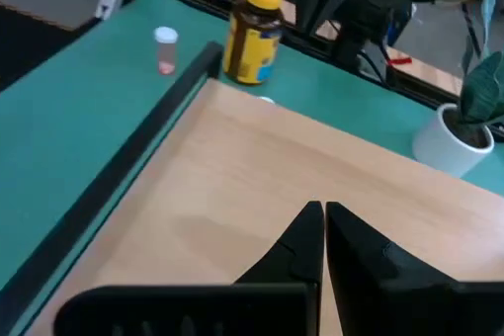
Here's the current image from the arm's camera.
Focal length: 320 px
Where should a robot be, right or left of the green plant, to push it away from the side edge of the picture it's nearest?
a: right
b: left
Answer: a
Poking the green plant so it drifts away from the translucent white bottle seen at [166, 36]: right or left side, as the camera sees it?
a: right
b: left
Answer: b
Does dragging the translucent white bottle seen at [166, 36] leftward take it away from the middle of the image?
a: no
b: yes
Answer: b
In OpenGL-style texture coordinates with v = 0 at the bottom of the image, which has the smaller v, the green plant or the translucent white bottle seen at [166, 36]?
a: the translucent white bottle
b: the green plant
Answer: b
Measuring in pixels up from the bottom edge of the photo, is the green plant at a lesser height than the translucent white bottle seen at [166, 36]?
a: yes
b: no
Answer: a
